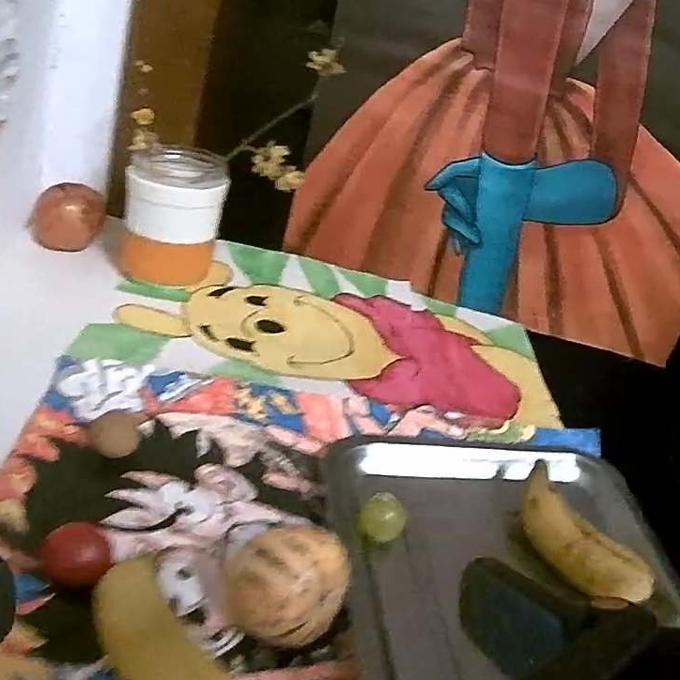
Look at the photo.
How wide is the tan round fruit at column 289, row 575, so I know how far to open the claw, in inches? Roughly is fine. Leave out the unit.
2
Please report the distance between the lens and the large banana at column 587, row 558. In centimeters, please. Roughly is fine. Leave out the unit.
34
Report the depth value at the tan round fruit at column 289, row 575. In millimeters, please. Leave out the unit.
278
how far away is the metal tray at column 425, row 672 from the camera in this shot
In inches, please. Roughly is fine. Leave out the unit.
12
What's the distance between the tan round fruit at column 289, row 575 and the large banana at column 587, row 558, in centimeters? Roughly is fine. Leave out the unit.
18
